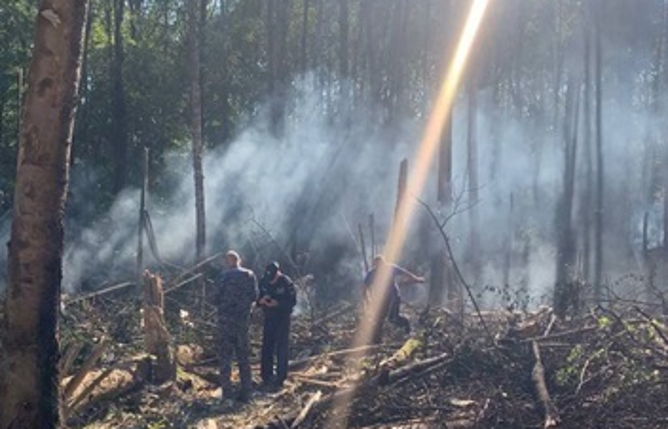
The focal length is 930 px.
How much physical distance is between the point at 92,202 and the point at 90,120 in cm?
330

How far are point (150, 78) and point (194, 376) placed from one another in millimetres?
18287

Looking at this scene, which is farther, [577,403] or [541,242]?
[541,242]

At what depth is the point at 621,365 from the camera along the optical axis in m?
8.53

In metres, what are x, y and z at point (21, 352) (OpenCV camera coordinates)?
(-1.69, 0.75, 5.02)

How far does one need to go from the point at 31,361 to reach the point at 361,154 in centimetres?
2286

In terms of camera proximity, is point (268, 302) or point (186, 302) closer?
point (268, 302)

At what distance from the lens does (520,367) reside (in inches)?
359

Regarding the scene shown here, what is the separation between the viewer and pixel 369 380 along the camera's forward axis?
8.93 m

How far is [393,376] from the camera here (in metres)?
9.14

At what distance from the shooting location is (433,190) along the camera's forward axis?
27.4 meters

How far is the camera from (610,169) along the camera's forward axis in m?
36.2

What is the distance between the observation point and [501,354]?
9355 millimetres

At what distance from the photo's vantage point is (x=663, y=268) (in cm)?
2766

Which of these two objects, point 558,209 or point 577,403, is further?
point 558,209

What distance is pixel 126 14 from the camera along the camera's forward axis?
30818 millimetres

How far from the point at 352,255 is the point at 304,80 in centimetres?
716

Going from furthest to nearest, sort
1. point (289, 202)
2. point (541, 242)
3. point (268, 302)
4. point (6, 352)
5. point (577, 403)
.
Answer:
point (541, 242), point (289, 202), point (268, 302), point (577, 403), point (6, 352)

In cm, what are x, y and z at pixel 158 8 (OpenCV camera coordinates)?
(-591, -693, 3111)

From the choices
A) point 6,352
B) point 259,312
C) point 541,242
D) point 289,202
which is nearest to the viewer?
point 6,352

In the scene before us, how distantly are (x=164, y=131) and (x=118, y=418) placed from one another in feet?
64.1

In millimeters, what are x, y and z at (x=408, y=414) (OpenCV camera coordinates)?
(667, 1786, 8360)

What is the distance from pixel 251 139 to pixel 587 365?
19577 mm
